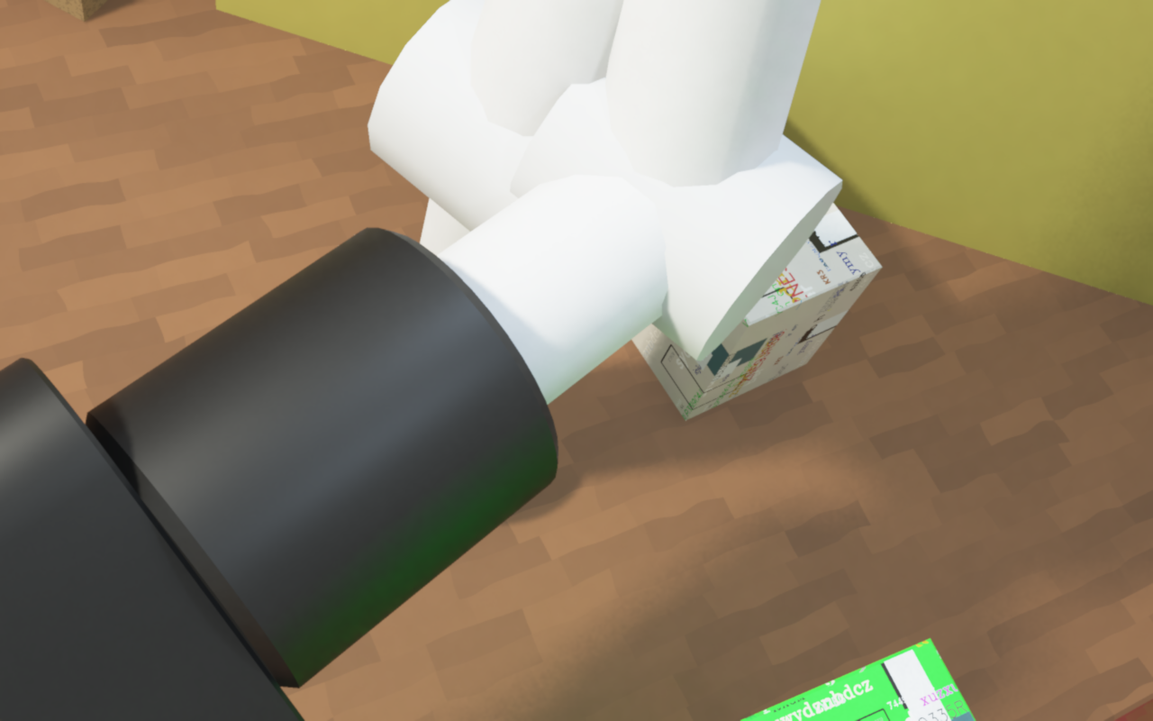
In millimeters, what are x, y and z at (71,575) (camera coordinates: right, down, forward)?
(-93, 40, 228)

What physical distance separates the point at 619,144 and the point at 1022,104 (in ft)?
1.008

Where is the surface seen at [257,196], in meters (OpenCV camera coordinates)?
(-0.137, -0.071, 0.531)

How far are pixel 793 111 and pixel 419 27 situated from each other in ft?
0.570

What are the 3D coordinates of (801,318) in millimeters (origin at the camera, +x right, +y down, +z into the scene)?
(89, -16, 487)

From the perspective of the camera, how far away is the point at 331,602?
0.244m

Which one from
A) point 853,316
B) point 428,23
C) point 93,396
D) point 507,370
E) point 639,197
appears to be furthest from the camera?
point 853,316

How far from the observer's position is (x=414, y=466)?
0.247 metres

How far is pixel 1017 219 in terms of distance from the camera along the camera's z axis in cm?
58.9

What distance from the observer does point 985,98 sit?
0.532 metres

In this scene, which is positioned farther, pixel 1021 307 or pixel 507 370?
pixel 1021 307

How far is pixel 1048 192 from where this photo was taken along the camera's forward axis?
571mm

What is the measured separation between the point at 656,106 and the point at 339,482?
0.356ft

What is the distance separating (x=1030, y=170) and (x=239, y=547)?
17.43 inches

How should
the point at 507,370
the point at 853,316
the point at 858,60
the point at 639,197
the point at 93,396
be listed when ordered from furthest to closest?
the point at 853,316, the point at 858,60, the point at 93,396, the point at 639,197, the point at 507,370

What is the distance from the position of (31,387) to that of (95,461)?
0.74 inches

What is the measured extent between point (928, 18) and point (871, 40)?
0.98 inches

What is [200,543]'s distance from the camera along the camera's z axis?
0.229 metres

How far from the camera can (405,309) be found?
0.253 metres

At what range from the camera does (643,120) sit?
0.280 m

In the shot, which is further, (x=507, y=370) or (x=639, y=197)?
(x=639, y=197)

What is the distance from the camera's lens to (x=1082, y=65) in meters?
0.508

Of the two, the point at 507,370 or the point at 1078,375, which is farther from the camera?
the point at 1078,375
